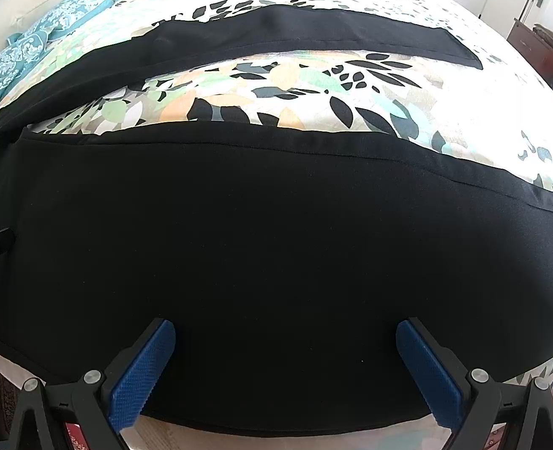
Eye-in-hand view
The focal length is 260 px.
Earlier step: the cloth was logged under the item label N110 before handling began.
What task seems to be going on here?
A gripper seems to be handling or folding a piece of black cloth.
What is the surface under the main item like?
It is a light fabric surface, apparently a bed, printed with leaves in black, grey, green and peach.
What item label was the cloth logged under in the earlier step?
The cloth was logged under the label N110.
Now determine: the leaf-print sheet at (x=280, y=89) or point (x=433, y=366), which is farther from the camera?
the leaf-print sheet at (x=280, y=89)
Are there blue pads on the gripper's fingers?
Yes, both gripper fingers have blue pads.
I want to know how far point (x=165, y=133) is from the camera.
166 mm
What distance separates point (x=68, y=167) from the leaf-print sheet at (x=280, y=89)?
187 mm
